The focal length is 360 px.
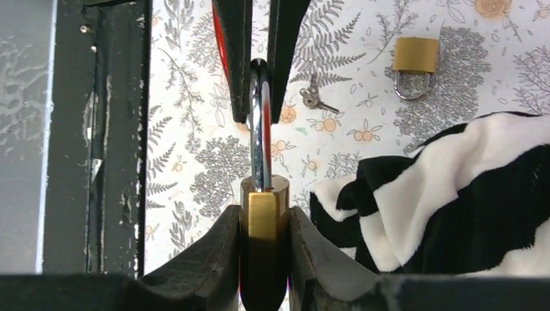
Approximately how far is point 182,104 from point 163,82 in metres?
0.036

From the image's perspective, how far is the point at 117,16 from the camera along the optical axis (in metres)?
0.426

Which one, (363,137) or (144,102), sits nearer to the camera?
(363,137)

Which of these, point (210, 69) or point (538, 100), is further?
point (210, 69)

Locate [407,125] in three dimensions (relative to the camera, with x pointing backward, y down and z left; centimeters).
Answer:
(-33.7, -2.7, -12.2)

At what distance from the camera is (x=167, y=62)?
403mm

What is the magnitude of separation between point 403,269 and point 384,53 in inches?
8.00

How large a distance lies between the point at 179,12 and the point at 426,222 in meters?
0.338

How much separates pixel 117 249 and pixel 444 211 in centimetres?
31.9

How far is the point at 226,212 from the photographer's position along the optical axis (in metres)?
0.133

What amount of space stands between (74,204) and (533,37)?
0.485 metres

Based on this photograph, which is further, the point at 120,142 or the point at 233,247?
the point at 120,142

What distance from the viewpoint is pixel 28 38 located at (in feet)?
1.468

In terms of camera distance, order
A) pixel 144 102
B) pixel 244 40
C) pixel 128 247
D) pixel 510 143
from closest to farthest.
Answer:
pixel 244 40, pixel 510 143, pixel 128 247, pixel 144 102

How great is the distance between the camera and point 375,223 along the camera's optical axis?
0.912 feet

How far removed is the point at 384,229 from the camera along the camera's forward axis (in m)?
0.265

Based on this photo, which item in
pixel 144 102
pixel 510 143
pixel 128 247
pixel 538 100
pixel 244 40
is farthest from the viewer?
pixel 144 102

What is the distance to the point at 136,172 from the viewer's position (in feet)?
1.274

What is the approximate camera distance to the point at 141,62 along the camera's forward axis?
40.9 cm

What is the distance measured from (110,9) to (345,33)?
27.7 centimetres

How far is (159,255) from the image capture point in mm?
368

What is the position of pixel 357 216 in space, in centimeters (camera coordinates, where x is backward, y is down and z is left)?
(-30.5, 5.2, -6.9)

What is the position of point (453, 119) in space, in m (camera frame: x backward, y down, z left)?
(-0.330, -0.033, -0.161)
